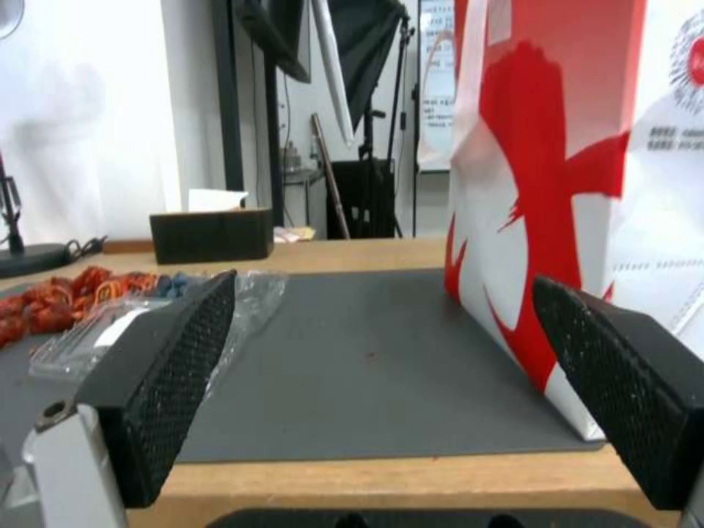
depth to the container seen at (82, 344) = 378 mm.
camera proximity point (430, 30) vs the can seen at (422, 226) = Can't see any can.
point (407, 141) depth from viewpoint = 2630 mm.
takeout bag position in the image = (558, 182)
